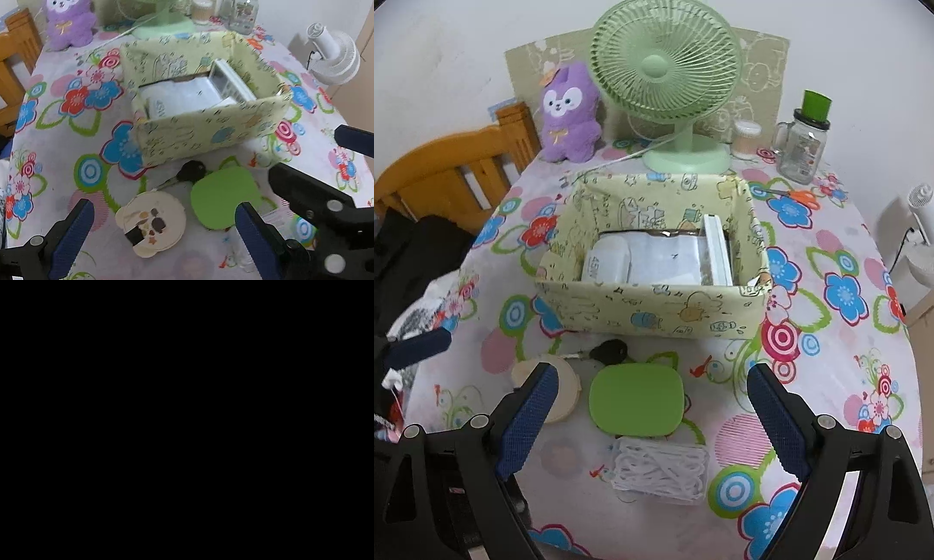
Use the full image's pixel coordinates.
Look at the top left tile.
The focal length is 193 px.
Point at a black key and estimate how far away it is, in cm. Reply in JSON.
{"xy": [190, 171], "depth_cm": 25.4}
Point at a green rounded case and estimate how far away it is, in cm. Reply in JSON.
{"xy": [223, 200], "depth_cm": 23.1}
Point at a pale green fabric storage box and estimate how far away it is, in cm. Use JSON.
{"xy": [211, 134], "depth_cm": 21.9}
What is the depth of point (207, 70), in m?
0.321
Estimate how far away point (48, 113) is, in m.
0.310
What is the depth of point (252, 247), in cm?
8.1
